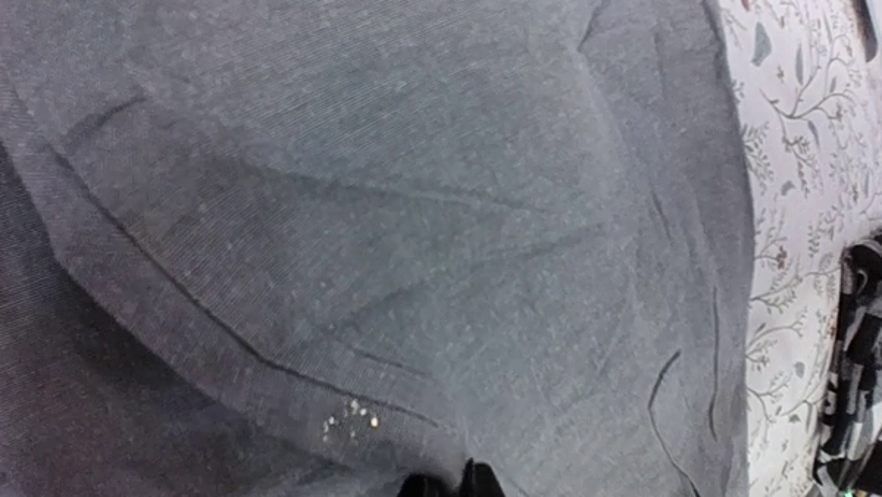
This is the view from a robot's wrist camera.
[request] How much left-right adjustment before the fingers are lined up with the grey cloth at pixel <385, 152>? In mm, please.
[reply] left: 14
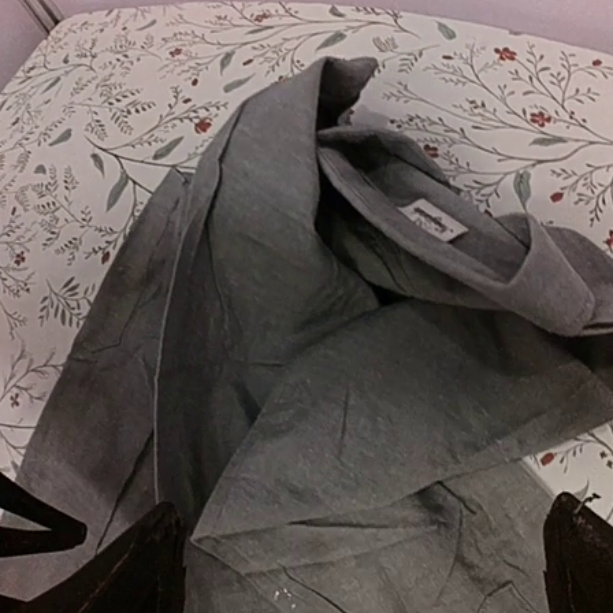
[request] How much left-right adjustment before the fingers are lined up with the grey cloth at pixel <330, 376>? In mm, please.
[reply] left: 14
